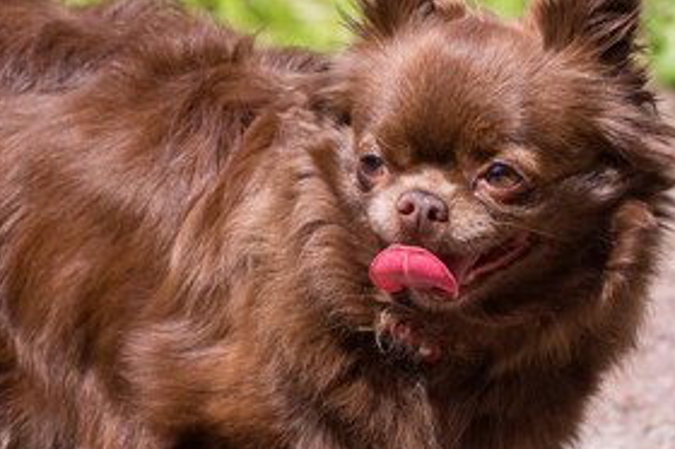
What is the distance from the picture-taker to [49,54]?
17.2 feet

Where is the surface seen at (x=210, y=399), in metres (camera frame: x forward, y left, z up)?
(4.64, 0.25, -0.34)

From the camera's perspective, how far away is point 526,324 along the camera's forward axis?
14.8ft

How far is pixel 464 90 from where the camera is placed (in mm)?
4413

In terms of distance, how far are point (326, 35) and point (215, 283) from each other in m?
5.69

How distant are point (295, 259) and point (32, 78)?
972mm

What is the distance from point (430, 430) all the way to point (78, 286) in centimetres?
88

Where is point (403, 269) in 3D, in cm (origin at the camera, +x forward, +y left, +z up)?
(431, -12, -8)

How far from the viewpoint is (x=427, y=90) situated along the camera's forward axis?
442cm

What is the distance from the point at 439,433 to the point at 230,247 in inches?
22.0

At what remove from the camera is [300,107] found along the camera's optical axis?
4663mm

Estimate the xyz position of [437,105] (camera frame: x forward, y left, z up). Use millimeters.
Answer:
(4399, -186, 222)

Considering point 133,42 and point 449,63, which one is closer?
point 449,63

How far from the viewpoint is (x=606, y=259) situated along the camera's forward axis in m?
4.55

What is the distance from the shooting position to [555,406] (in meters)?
4.66

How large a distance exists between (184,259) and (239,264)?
0.16m

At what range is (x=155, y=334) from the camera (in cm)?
477

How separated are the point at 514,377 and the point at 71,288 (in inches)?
38.7

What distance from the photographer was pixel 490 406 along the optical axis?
4.60 metres
